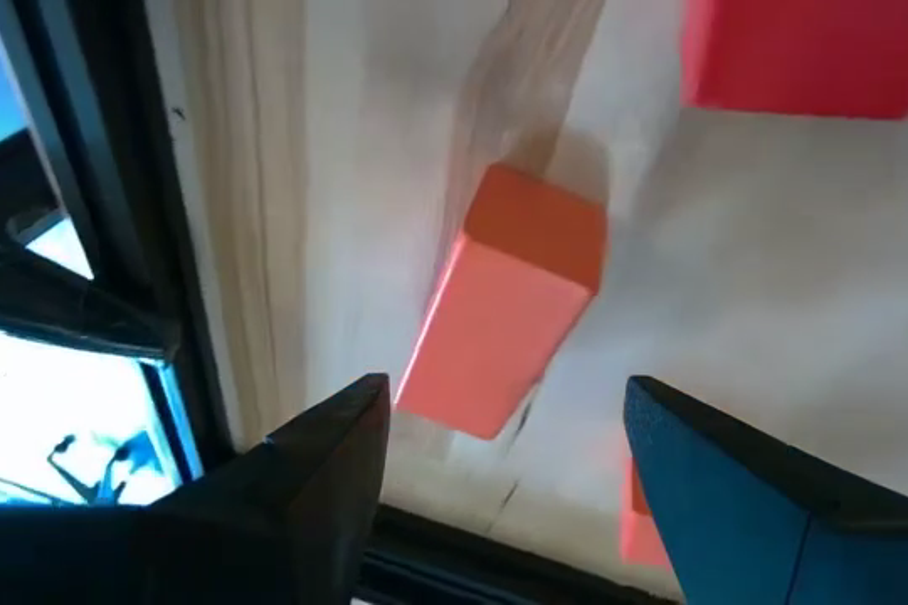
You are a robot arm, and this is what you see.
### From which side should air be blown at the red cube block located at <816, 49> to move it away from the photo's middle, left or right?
Left.

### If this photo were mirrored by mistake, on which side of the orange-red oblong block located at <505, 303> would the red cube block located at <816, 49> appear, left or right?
Left.

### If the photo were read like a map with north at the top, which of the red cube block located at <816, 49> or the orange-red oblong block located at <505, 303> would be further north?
The red cube block.

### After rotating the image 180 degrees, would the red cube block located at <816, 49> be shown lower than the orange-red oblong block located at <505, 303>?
Yes.

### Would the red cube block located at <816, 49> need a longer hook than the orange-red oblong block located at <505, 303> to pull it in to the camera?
No.

